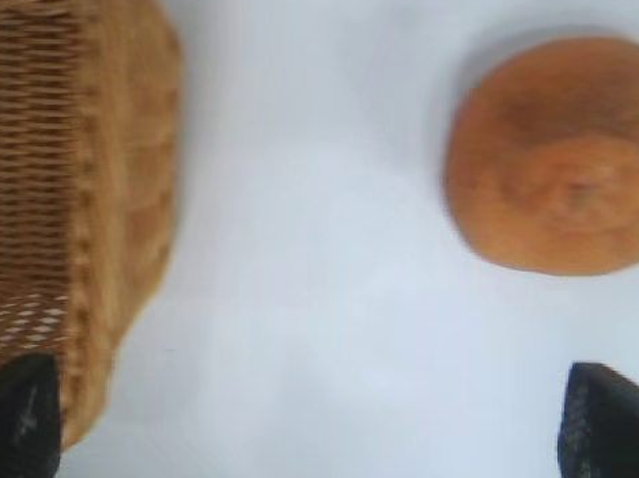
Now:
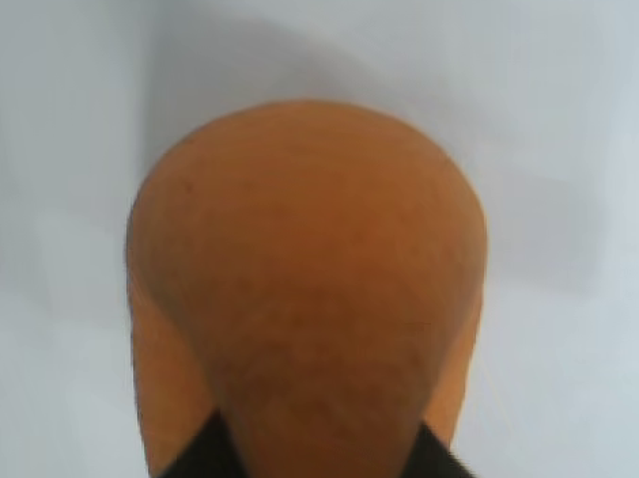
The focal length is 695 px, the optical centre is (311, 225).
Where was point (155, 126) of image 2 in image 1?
[479, 48]
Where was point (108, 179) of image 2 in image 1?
[444, 76]
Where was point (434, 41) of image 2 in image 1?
out of view
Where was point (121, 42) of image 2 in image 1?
[471, 1]
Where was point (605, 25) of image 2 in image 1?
out of view
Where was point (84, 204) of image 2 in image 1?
[427, 89]
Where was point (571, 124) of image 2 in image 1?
out of view
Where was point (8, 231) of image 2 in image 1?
[378, 101]
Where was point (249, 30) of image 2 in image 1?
out of view
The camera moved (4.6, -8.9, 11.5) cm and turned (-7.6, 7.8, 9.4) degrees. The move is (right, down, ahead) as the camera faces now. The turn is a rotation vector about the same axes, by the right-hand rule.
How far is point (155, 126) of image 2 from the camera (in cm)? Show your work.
Match in image 1: (479, 48)
Lens distortion: small
Without the rotation = (479, 48) rotated by (7.6, -7.8, -9.4) degrees = (348, -67)
Parallax in x = 348 - 155 = 193 px
Pixels from centre = 348 - 311 = 37 px
Depth = (focal length * move right - pixels from centre * move ahead) / parallax = (695 * 4.6 - 37 * 11.5) / 193 = (3197 - 425.5) / 193 = 2771.5 / 193 = 14.4 cm
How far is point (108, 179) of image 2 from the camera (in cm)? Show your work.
Match in image 1: (444, 76)
Lens distortion: small
Without the rotation = (444, 76) rotated by (7.6, -7.8, -9.4) degrees = (317, -33)
Parallax in y = -33 - 179 = -212 px
Pixels from centre = -33 - 225 = -258 px
Depth = (focal length * move down - pixels from centre * move ahead) / parallax = (695 * (-8.9) - (-258) * 11.5) / (-212) = (-6185.5 - (-2967)) / (-212) = -3218.5 / (-212) = 15.2 cm
